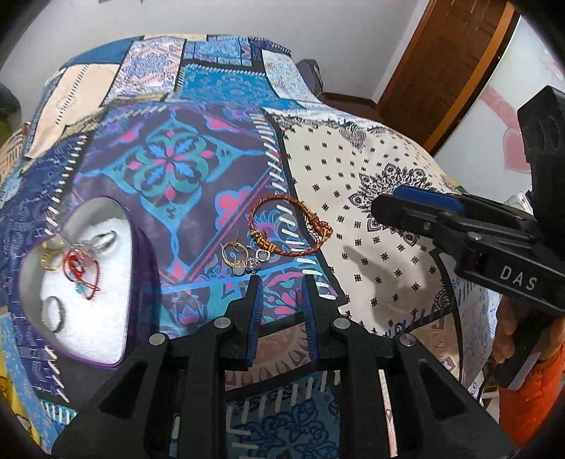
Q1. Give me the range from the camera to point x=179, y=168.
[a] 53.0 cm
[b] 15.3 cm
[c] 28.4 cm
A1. b

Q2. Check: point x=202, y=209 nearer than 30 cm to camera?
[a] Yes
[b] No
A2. a

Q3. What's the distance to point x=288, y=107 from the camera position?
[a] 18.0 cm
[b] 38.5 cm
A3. b

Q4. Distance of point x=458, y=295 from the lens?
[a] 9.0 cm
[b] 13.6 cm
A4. b

